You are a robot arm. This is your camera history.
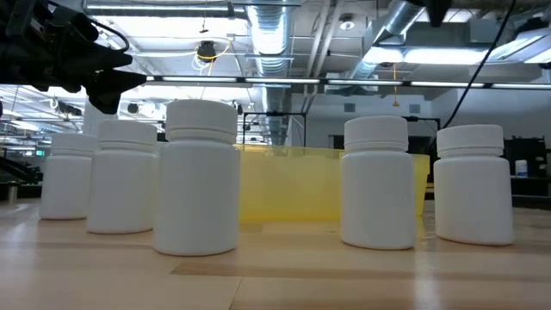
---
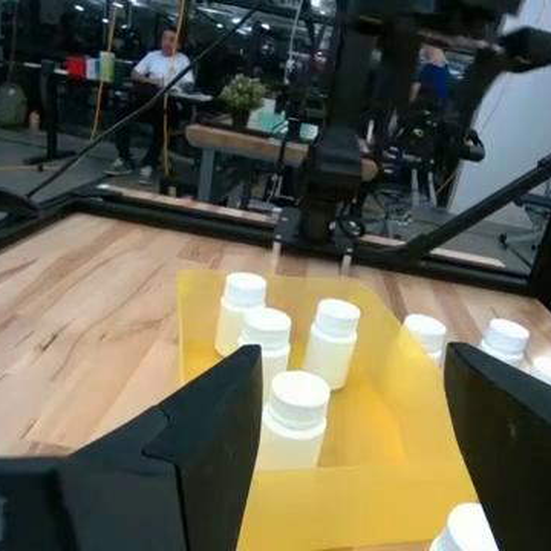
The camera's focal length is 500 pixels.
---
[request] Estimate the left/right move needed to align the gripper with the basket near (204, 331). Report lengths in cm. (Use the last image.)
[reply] 11.3 cm left.
